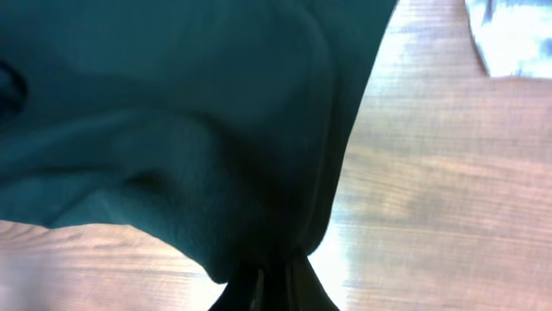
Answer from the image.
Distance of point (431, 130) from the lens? 10.7 inches
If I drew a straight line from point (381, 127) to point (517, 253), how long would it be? 7.5 inches
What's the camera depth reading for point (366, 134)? 11.2 inches
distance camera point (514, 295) 11.6 inches
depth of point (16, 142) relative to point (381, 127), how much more 2.7 inches
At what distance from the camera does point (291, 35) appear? 10.6 inches
